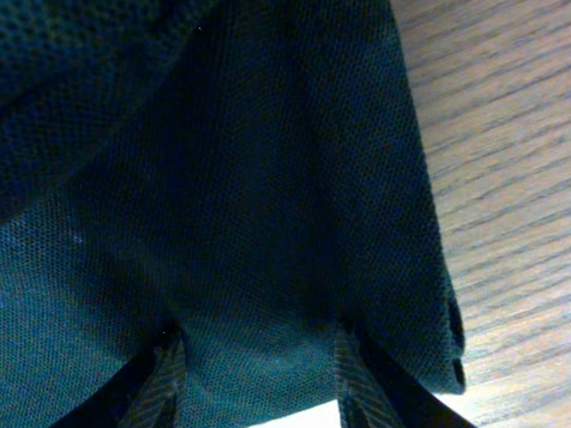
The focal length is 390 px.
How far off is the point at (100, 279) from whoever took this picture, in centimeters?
Around 8.4 cm.
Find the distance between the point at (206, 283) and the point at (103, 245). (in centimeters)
Around 2.4 cm.
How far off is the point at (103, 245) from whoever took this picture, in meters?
Around 0.080 m.
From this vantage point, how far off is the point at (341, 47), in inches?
Around 2.7 in.
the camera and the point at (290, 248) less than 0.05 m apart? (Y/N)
N.
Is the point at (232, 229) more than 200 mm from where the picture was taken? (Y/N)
N.
